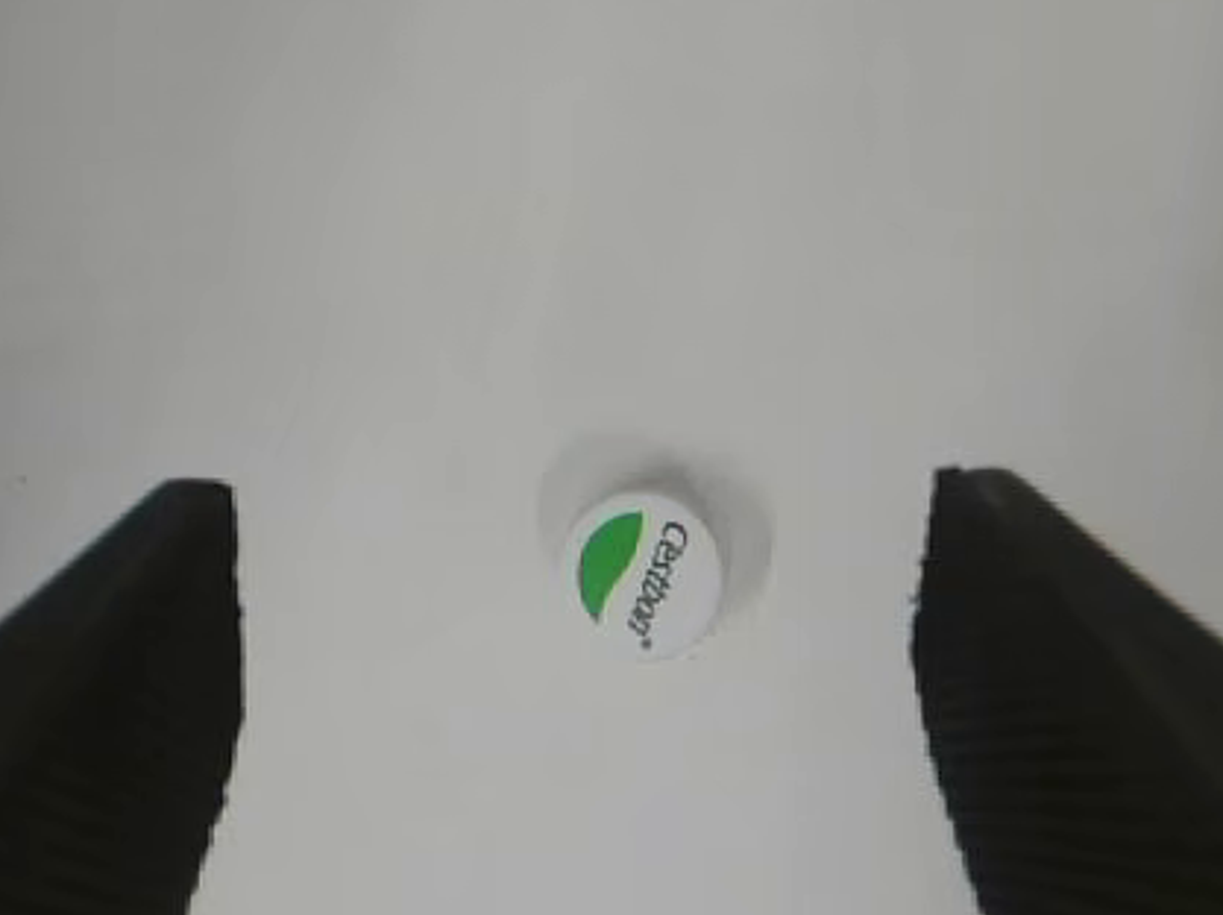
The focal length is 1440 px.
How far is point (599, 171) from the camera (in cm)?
27.8
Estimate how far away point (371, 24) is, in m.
0.28
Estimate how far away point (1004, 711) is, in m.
0.10
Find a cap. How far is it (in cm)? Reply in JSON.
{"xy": [640, 576], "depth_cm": 25.7}
